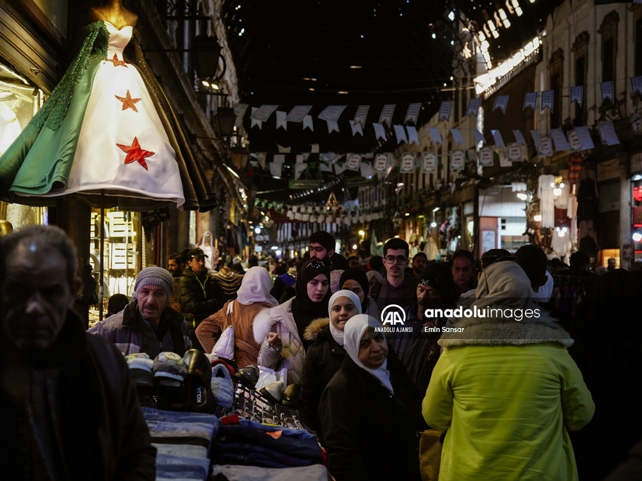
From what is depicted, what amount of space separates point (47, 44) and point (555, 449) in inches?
265

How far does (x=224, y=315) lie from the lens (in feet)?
20.1

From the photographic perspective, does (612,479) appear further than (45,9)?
No

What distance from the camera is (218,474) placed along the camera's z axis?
2.74 m

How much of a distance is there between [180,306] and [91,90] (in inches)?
231

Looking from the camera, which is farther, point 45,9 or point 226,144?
point 226,144

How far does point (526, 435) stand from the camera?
3396 millimetres

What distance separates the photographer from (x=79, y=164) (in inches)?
165

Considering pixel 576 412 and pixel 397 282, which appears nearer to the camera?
pixel 576 412

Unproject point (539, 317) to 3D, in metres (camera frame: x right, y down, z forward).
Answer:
(1.12, 0.39, 3.62)

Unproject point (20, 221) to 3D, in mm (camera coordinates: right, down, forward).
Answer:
(-2927, -184, 6889)

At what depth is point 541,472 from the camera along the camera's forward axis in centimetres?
339

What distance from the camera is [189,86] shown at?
55.8ft

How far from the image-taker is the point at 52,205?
4.62 meters

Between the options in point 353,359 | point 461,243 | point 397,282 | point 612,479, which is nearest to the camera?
point 612,479

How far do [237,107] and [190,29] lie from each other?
129 inches

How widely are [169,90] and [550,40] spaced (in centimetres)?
1481

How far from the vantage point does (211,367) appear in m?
3.48

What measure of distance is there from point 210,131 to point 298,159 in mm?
5704

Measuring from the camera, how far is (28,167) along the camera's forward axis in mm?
4027

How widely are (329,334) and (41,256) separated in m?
3.14

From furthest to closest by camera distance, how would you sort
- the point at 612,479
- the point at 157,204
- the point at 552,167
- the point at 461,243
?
the point at 461,243 → the point at 552,167 → the point at 157,204 → the point at 612,479

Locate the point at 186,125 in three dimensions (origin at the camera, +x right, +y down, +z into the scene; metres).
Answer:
(-3.39, -2.92, 17.85)
